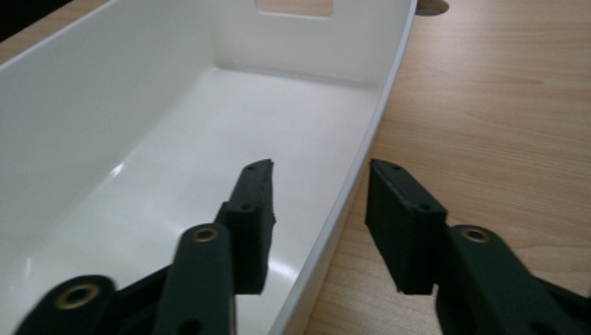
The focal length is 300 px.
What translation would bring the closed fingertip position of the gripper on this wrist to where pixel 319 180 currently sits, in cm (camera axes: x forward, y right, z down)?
(9.8, 0.8, 0.3)

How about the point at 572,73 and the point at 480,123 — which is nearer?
the point at 480,123

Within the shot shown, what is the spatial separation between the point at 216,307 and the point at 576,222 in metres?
0.213

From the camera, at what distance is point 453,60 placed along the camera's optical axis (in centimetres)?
28.0

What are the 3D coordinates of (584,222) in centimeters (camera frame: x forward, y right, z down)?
(17.2, 16.5, 3.2)

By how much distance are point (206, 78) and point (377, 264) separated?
233mm

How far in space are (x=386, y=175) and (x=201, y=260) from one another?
0.186 feet

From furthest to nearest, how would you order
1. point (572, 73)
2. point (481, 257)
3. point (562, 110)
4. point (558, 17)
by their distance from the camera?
point (558, 17)
point (572, 73)
point (562, 110)
point (481, 257)

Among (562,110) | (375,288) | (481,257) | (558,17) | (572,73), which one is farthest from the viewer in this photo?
(558,17)

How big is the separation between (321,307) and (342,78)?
191 mm

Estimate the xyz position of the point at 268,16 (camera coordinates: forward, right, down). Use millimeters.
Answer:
(261, -23, -130)

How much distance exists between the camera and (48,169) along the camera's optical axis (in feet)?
0.635

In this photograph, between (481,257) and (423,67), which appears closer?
(481,257)

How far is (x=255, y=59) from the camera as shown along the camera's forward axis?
0.293m

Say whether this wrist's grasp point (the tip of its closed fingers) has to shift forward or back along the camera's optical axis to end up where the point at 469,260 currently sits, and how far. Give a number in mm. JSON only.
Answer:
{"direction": "back", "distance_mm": 50}

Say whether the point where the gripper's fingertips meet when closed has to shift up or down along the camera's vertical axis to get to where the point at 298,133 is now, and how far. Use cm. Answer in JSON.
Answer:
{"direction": "up", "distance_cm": 3.3}

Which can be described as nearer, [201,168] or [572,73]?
[201,168]

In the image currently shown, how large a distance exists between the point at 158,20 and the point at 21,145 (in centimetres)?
13.4

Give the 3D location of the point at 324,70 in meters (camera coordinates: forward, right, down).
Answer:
(0.273, 0.026, -0.087)

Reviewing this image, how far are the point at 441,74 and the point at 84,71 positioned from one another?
0.281 metres

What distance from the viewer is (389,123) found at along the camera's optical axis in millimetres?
239

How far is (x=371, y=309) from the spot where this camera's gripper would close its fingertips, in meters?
0.085

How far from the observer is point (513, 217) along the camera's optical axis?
0.178 m

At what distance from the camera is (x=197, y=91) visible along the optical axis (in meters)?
0.288

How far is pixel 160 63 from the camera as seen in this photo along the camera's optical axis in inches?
10.00

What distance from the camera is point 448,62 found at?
280 millimetres

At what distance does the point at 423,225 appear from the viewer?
0.238 ft
